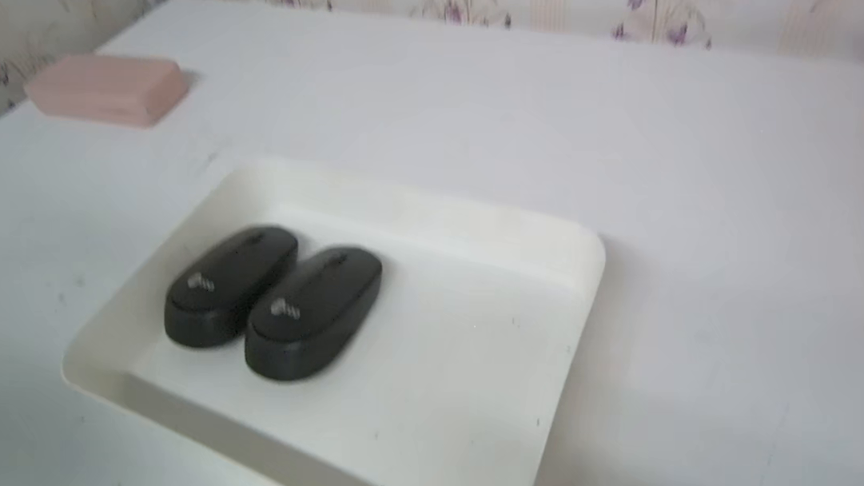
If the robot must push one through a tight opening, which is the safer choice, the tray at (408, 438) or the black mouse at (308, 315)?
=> The black mouse
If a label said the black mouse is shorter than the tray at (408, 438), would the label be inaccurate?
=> No
